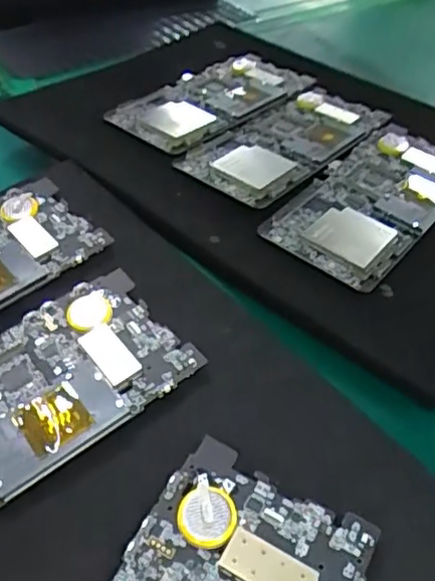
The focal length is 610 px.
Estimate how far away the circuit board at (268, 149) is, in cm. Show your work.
Edge pixels: (173, 165), (389, 114)
True size ≈ 14.5 cm
Apparent size = √((389 - 173)² + (165 - 114)²) = 222 px
Distance from the camera = focal length · true size / apparent size = 610 · 14.5 / 222 = 39.8 cm
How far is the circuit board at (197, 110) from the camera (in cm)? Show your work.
Edge pixels: (104, 118), (315, 81)
True size ≈ 15.2 cm
Apparent size = √((315 - 104)² + (118 - 81)²) = 214 px
Distance from the camera = focal length · true size / apparent size = 610 · 15.2 / 214 = 43.3 cm
